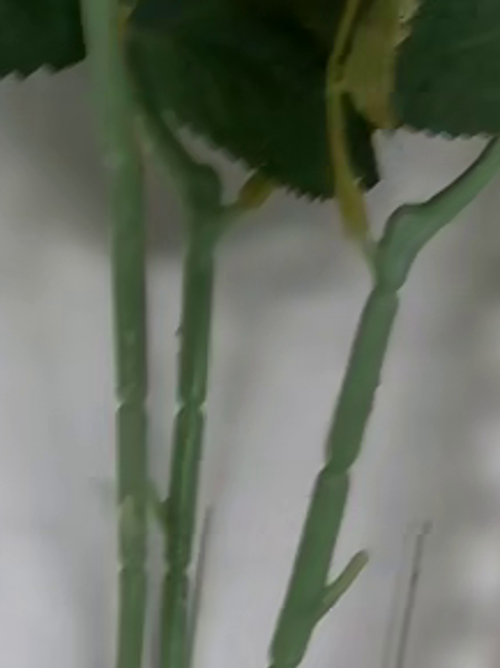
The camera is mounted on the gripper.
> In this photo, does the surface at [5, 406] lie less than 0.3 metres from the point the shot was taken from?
yep
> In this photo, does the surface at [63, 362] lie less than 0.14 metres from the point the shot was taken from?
nope
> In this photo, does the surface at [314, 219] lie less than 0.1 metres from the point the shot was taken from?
nope
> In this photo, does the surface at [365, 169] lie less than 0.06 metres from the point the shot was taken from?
nope
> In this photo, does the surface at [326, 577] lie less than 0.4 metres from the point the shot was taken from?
yep
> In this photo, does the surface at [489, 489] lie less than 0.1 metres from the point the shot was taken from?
nope
